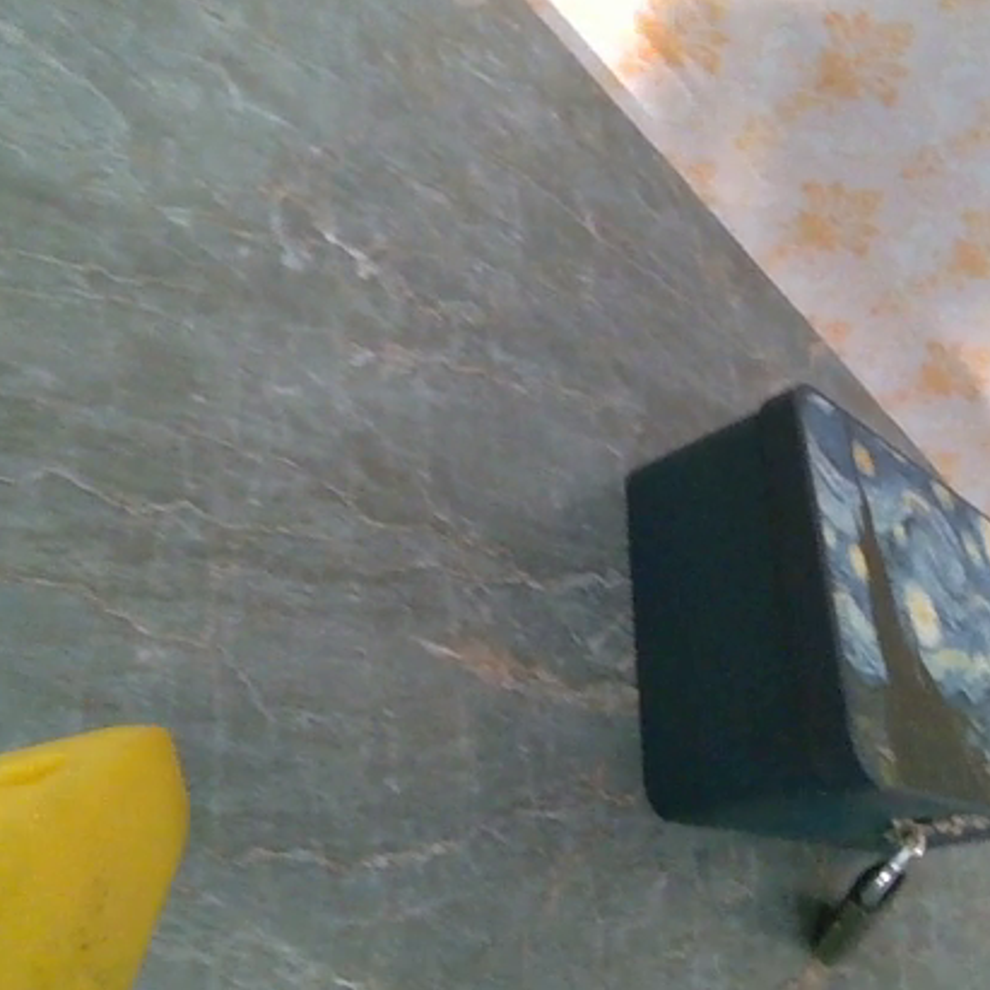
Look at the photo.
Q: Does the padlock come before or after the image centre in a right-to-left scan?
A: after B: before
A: B: before
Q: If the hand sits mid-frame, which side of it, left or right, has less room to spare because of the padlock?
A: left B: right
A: B: right
